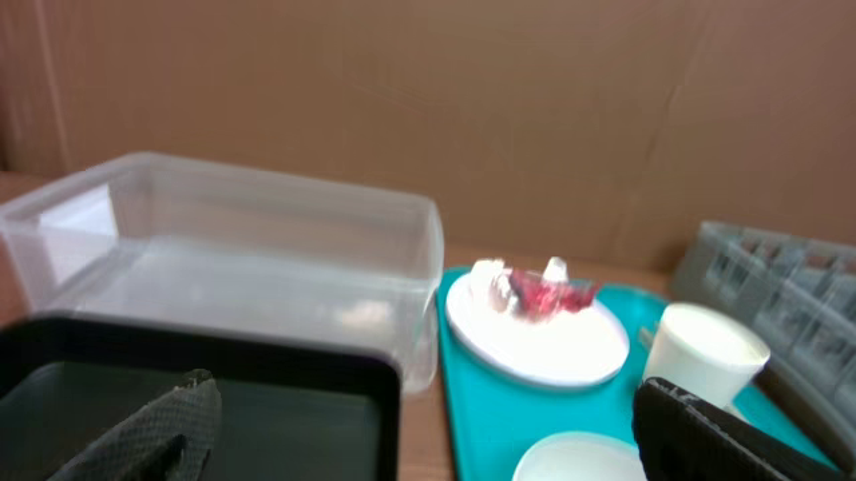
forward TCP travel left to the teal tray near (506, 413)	0.184 meters
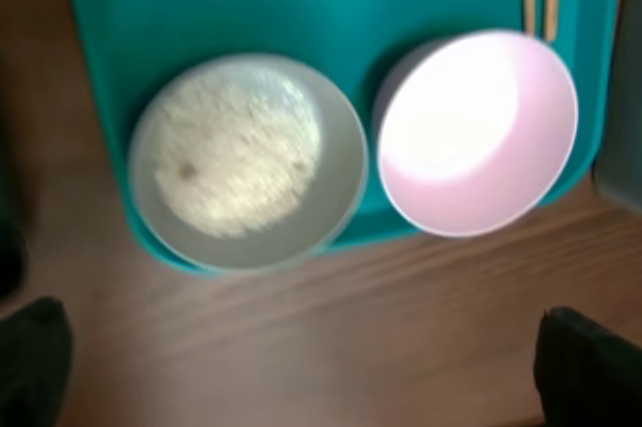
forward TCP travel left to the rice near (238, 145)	0.203 meters
